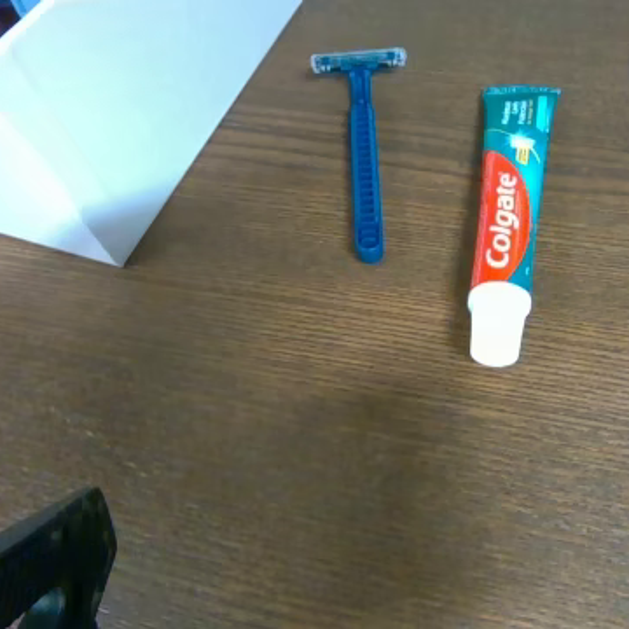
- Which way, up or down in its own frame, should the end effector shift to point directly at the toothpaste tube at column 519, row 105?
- To aim directly at the toothpaste tube at column 519, row 105, the end effector must shift, in its own frame, up.
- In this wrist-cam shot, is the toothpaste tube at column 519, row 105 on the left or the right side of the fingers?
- From the hand's current position, the toothpaste tube at column 519, row 105 is to the right.
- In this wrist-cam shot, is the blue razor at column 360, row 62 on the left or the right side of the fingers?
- From the hand's current position, the blue razor at column 360, row 62 is to the left.
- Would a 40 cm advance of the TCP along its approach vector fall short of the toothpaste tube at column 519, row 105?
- no
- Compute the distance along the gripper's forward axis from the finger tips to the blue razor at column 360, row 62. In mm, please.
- Measured along the approach axis, the fingertips are short of the blue razor at column 360, row 62 by 234 mm.
